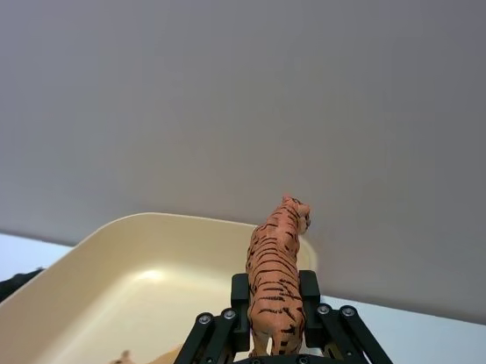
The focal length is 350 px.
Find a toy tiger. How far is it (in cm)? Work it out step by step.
Location: (275, 260)
Edges: (248, 274), (298, 277)
Size in the image = √((298 - 248)² + (277 - 274)²) = 50 px
Real size ≈ 2.4 cm
Distance from the camera = focal length × real size / size in the image = 350 × 2.4 / 50 = 16.8 cm
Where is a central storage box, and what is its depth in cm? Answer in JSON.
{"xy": [118, 229], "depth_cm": 39.3}
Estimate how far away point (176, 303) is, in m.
0.388
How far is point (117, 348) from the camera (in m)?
0.343
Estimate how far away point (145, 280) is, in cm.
42.0
